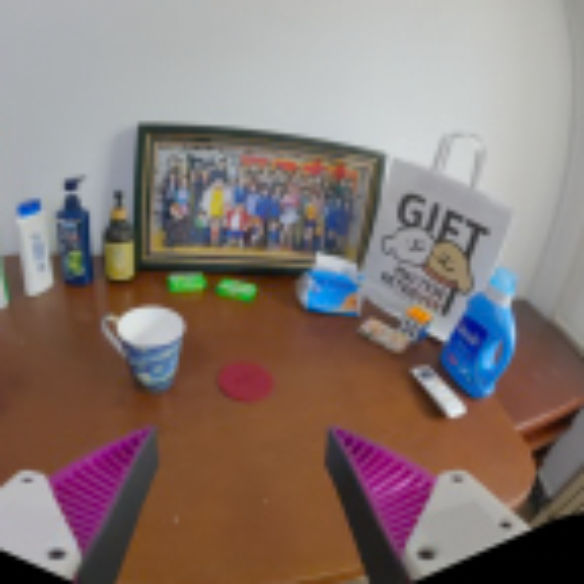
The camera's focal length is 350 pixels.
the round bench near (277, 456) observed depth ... 438 millimetres
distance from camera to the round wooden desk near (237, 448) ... 436 millimetres
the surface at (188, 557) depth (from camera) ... 286 millimetres
